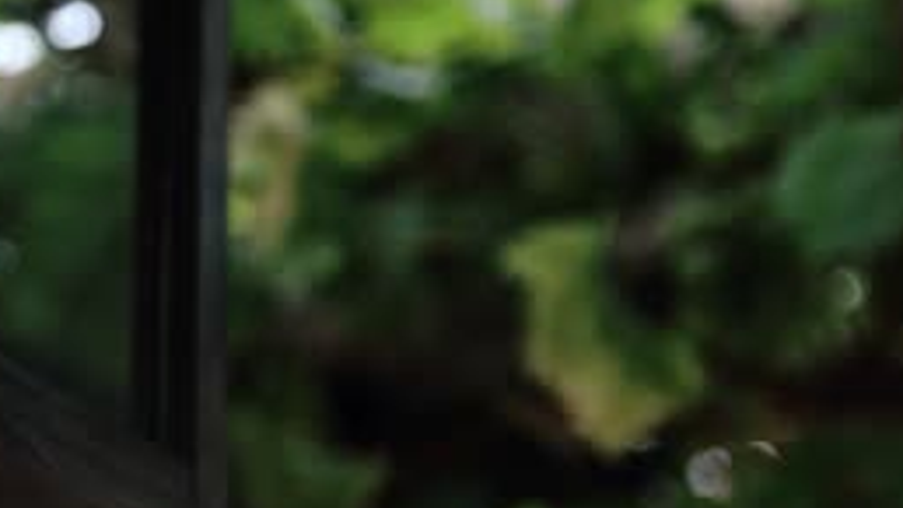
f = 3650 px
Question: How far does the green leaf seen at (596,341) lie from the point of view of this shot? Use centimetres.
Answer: 125.3 cm.

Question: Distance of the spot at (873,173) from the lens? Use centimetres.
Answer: 113.8 cm.

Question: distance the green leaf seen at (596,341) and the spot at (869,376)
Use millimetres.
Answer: 153 mm.

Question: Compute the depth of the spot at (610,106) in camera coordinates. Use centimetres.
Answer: 132.7 cm.

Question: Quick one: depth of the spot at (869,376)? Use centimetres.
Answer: 135.4 cm.

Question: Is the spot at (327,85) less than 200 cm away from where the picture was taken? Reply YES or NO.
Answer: YES.

